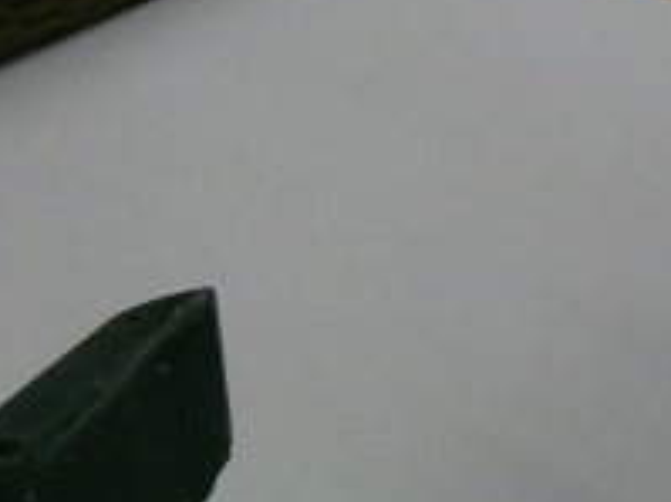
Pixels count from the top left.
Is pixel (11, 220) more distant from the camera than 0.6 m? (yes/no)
No
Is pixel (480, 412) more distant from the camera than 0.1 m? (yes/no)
Yes
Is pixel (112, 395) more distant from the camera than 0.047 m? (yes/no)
Yes
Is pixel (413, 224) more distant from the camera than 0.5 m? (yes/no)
No
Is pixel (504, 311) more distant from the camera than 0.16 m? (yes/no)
Yes
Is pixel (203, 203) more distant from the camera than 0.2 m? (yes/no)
Yes
